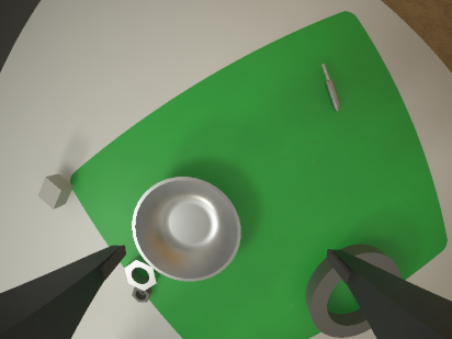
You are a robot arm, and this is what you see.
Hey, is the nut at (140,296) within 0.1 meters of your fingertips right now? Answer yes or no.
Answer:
no
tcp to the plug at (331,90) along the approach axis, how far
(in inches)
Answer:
4.6 inches
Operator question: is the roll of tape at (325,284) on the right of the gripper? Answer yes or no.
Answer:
yes
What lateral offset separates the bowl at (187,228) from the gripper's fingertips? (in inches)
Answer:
left 1.6 inches
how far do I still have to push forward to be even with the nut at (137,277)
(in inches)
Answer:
4.7 inches
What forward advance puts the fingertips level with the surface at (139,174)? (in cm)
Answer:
12.7 centimeters
